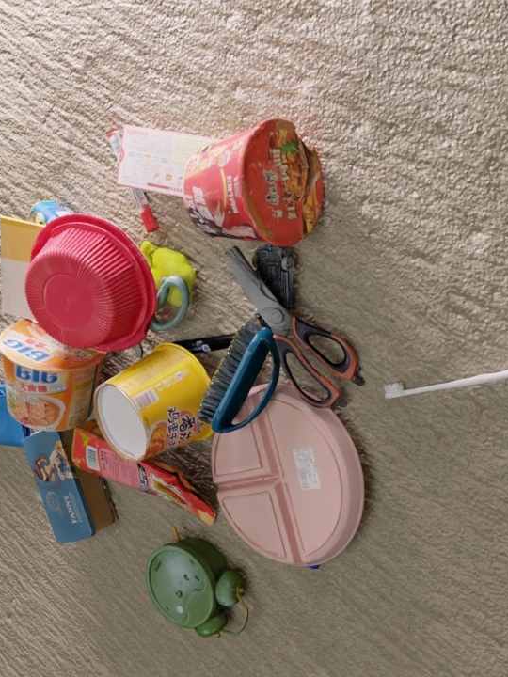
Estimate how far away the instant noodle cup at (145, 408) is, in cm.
110.2
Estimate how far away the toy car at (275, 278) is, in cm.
102.2
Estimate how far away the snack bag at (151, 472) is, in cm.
117.0
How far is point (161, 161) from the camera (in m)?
1.056
